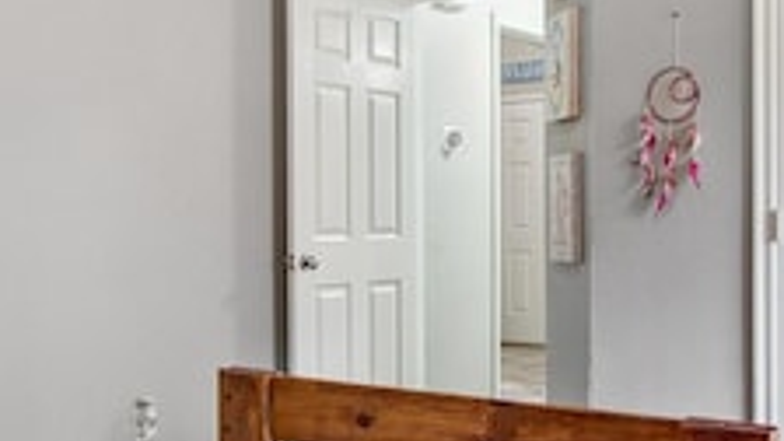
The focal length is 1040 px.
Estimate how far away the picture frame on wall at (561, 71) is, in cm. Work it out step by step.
Endpoints: (564, 9), (563, 122)
True size ≈ 39.6 cm
Size in pixels = sqrt((564 - 563)^2 + (122 - 9)^2) = 113 px
Depth = focal length * true size / size in pixels = 1040 * 39.6 / 113 = 364.5 cm
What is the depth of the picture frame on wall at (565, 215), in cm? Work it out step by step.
Endpoints: (565, 152), (565, 266)
True size ≈ 38.8 cm
Size in pixels = 266 - 152 = 114 px
Depth = focal length * true size / size in pixels = 1040 * 38.8 / 114 = 354.0 cm
